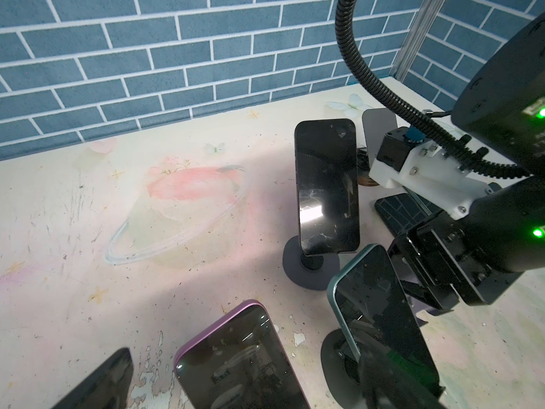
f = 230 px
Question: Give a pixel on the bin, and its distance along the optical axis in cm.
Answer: No bin in view, so I can't say.

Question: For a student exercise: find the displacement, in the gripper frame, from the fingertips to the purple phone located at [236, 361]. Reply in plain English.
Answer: The move is 0.3 cm to the left, 6.3 cm down and 4.1 cm forward.

